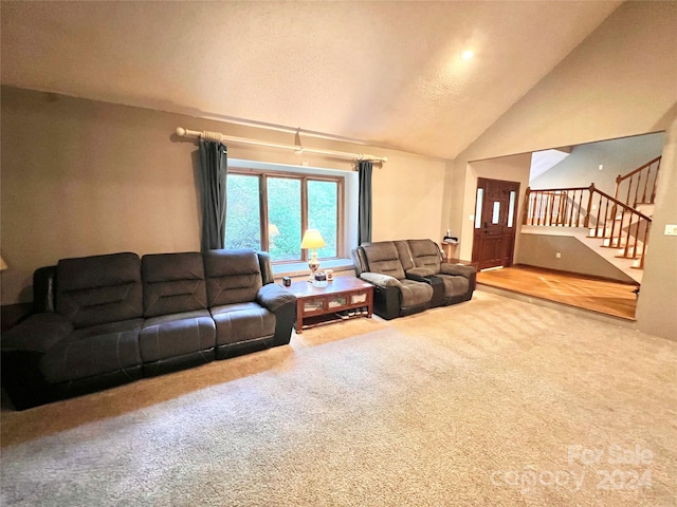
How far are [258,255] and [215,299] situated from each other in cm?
73

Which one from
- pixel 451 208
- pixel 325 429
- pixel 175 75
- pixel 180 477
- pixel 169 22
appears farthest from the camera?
pixel 451 208

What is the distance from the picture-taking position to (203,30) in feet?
7.76

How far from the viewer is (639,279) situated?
4.35m

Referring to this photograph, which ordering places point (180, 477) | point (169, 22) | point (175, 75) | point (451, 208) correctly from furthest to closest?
1. point (451, 208)
2. point (175, 75)
3. point (169, 22)
4. point (180, 477)

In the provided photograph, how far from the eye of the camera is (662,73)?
3.04m

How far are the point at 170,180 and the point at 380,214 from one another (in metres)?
3.10

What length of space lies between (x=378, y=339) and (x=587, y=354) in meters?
2.09

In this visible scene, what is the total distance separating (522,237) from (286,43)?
690cm

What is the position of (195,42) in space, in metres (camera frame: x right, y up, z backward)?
(-1.26, 1.86, -2.45)

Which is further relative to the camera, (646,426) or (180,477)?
(646,426)

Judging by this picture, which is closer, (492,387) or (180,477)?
(180,477)

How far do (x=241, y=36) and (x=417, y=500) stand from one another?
358 cm

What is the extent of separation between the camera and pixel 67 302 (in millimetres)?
2473

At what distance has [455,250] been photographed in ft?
18.4

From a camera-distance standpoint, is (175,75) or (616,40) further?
(616,40)

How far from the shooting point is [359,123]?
3.91m

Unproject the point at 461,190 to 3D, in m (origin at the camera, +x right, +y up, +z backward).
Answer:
(2.41, 1.23, -5.43)

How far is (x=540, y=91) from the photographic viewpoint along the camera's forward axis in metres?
4.12

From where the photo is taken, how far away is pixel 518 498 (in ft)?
4.55

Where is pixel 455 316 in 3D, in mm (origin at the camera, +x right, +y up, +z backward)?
(1603, -863, -3805)

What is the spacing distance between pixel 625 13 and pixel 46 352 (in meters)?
6.59

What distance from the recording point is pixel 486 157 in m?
4.99
